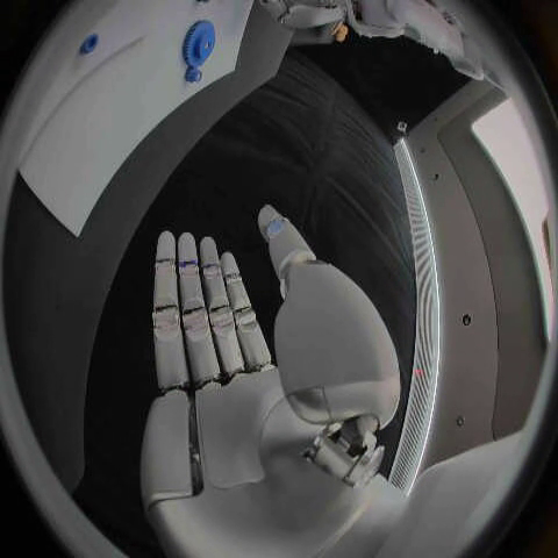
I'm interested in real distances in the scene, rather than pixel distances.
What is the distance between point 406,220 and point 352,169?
87.7cm

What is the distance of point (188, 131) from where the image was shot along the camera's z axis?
0.23 m

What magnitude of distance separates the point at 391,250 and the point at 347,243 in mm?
538

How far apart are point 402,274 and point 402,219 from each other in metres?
0.59

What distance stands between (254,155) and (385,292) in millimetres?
1035

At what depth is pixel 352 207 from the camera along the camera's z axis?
36.08 inches

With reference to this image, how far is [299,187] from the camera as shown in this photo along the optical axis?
76.8 cm

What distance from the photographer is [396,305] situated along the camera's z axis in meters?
0.92

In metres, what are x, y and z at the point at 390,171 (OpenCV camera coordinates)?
(1.413, -1.051, 1.435)

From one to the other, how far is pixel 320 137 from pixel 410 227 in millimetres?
1304

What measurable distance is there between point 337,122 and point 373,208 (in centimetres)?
81.0

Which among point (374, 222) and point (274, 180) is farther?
point (374, 222)

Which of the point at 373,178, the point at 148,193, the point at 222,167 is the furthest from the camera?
the point at 373,178

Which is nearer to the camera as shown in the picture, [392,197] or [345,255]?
[345,255]

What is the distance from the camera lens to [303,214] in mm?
743

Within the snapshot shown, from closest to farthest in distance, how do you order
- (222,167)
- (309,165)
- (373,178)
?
(222,167) < (309,165) < (373,178)

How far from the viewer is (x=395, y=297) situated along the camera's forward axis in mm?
933

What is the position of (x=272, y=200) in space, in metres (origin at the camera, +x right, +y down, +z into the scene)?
(-0.008, -0.286, 0.683)

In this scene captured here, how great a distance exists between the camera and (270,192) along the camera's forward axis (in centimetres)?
68.9

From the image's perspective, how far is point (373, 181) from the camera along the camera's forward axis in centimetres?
114.2

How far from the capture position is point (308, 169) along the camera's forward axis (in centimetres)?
82.8

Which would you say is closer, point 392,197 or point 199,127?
point 199,127

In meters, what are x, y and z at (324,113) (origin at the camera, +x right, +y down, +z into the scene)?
(0.477, -1.251, 1.119)
